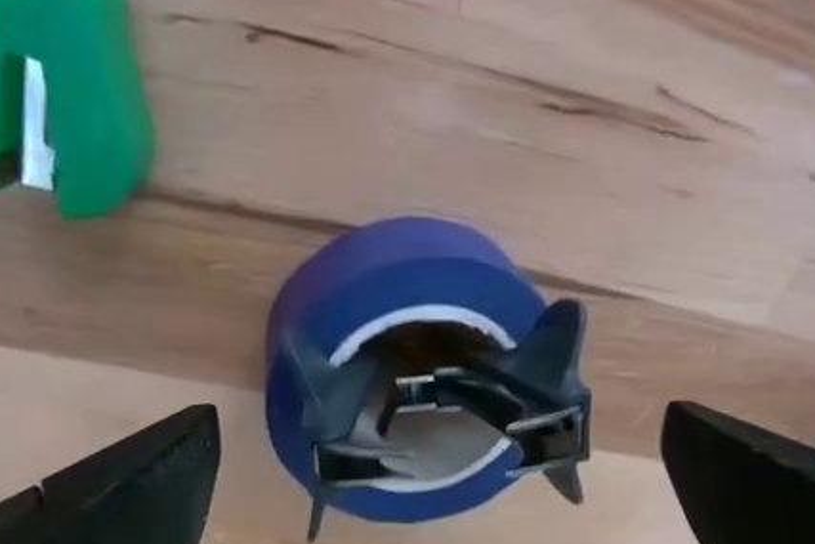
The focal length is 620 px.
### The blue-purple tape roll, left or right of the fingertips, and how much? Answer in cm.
left by 0.8

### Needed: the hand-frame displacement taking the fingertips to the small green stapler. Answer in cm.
left by 6.3, up by 5.6 and forward by 0.6

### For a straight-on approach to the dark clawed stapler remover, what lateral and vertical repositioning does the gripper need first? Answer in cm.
right by 1.5 and up by 1.1

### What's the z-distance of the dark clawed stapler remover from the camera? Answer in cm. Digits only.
10.8

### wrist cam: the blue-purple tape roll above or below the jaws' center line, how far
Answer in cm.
up by 2.6

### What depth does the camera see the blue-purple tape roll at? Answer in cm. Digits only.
11.0

